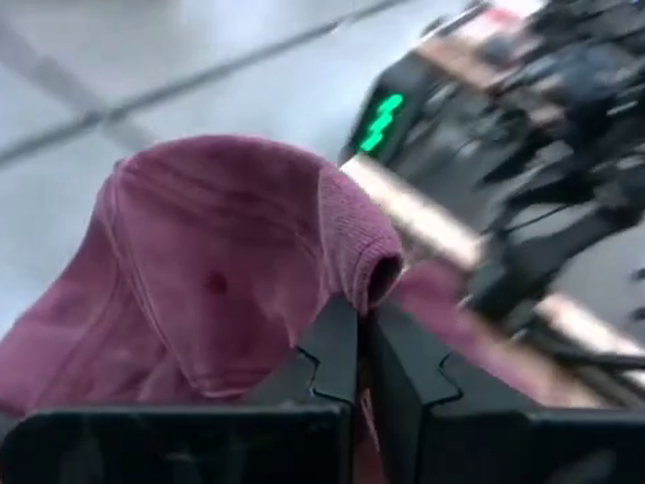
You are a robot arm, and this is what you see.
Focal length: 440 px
[request] Could you estimate how far the surface at x=169, y=32 is from the camera?
A: 8.8 feet B: 4.2 feet
[reply] A: 8.8 feet
[request] Find which of the surface at x=440, y=143 and the surface at x=642, y=330 lies farther from the camera.
A: the surface at x=642, y=330 B: the surface at x=440, y=143
[reply] B: the surface at x=440, y=143
[request] nearer the camera? the surface at x=640, y=53 or the surface at x=140, y=53
A: the surface at x=140, y=53 B: the surface at x=640, y=53
[reply] B: the surface at x=640, y=53
[request] Which one is more in the foreground, the surface at x=300, y=45 or the surface at x=188, y=116?
A: the surface at x=188, y=116 B: the surface at x=300, y=45
[reply] A: the surface at x=188, y=116
[request] For the log: distance between the surface at x=169, y=32 and the surface at x=642, y=330?
A: 6.4 feet B: 17.1 feet C: 10.4 feet D: 28.2 feet
[reply] C: 10.4 feet
[request] Any idea how far the surface at x=640, y=53 is from the surface at x=440, y=143?
A: 8.0 feet B: 3.9 feet C: 5.6 feet
[reply] A: 8.0 feet
